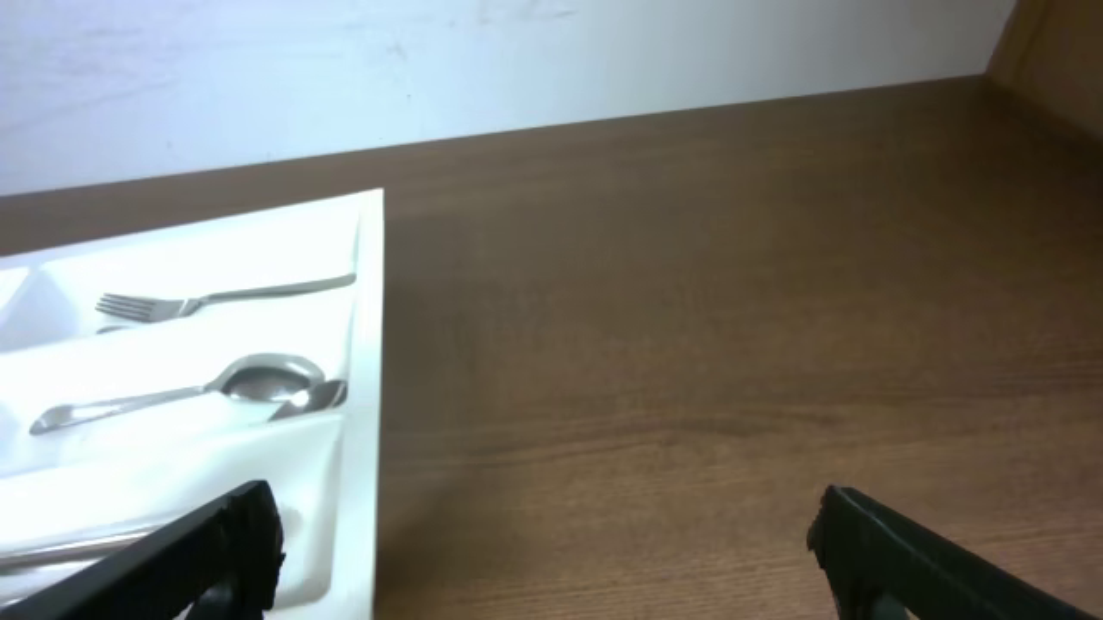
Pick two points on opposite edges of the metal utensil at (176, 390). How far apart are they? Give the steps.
Real span: about 18.1 cm
Opposite edges: (52, 407), (320, 371)
Span in pixels = sqrt((320 - 52)^2 + (407 - 371)^2) = 270 px
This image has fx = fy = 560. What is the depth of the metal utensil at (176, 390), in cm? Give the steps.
Depth = focal length * real span / span in pixels = 560 * 18.1 / 270 = 37.5 cm
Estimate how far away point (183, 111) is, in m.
0.574
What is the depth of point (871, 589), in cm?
8.0
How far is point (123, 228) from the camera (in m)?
0.541
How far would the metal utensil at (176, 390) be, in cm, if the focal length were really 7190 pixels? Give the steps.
Depth = focal length * real span / span in pixels = 7190 * 18.1 / 270 = 482.0 cm
